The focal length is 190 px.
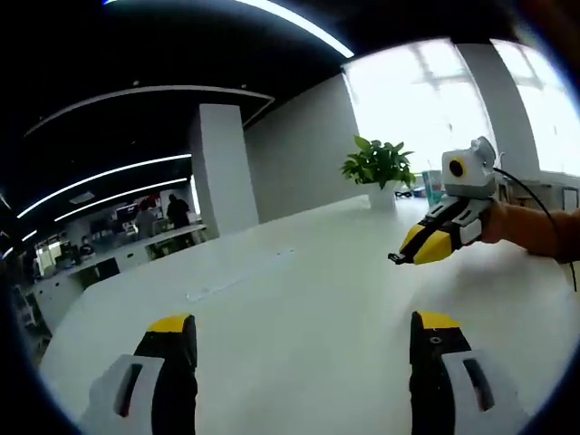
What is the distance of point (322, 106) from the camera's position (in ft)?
8.106

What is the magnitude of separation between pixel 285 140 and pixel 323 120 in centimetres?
84.9

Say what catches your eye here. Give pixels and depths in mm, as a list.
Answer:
- white column [222,168]: 2454 mm
- potted green plant [379,165]: 779 mm
- round white tabletop [299,263]: 383 mm

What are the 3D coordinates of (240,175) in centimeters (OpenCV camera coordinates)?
(-84.7, -76.9, 265.1)

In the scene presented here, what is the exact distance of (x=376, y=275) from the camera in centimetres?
27.1

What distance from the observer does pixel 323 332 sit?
18.0cm

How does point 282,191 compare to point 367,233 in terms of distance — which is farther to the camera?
point 282,191

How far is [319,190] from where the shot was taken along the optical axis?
288.7 centimetres

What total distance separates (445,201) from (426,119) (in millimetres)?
2254

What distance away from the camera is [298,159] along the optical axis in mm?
3010

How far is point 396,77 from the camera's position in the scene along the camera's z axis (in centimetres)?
161.5

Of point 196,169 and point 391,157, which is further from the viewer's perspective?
point 196,169

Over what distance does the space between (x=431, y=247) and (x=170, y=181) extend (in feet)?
18.569

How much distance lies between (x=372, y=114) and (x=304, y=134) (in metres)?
1.134

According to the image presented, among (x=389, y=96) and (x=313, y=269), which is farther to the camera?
(x=389, y=96)

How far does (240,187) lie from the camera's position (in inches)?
103.93

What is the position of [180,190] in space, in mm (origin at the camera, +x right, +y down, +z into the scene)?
(-3277, -1037, 4562)

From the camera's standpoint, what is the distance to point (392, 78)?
5.429 feet
